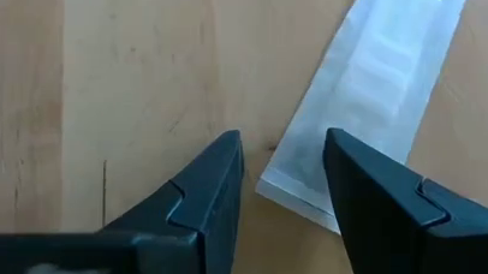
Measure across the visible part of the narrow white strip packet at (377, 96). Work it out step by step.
Physical size ≈ 2.8 cm
Edge pixels: (320, 67), (421, 118)
Size in pixels = sqrt((421 - 320)^2 + (118 - 67)^2) = 113 px
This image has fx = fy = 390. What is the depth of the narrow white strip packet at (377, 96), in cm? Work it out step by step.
Depth = focal length * physical size / size in pixels = 390 * 2.8 / 113 = 9.7 cm
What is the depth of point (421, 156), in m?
0.09
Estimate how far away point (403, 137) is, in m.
0.09
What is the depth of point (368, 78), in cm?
9.7
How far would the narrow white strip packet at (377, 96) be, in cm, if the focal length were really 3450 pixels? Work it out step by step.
Depth = focal length * physical size / size in pixels = 3450 * 2.8 / 113 = 85.5 cm
